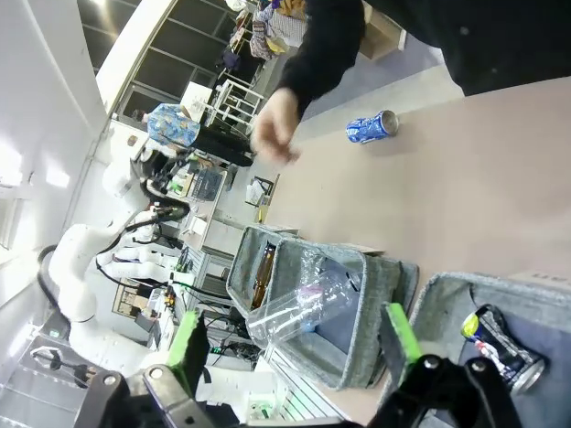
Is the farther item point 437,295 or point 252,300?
point 252,300

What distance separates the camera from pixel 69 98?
3171 mm

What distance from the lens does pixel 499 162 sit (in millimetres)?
409

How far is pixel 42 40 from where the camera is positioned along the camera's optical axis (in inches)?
75.69

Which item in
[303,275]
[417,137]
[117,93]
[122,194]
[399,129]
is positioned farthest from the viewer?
[117,93]

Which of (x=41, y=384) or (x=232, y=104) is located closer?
(x=41, y=384)

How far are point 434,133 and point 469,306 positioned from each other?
320 millimetres

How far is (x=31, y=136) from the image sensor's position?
2.513m

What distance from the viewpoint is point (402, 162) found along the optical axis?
610mm

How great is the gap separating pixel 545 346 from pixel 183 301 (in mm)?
2331

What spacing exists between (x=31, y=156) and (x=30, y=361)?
281.7cm

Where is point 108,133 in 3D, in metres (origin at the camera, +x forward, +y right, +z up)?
(5.286, -3.200, 1.458)

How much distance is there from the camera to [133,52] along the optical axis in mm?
4981

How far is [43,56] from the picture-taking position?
2.078 metres

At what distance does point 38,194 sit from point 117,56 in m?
3.035

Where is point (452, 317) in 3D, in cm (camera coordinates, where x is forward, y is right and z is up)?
(39.1, 22.4, -13.9)

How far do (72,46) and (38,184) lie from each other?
1.620 m

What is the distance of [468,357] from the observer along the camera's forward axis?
1.159 feet

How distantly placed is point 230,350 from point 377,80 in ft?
8.261

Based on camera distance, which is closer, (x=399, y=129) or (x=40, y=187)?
(x=399, y=129)

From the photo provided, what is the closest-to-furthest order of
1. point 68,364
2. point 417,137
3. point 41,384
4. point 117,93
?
point 417,137 → point 68,364 → point 41,384 → point 117,93

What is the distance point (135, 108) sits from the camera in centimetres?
559.1

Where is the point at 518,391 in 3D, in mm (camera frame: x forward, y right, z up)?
(263, 258, -196)
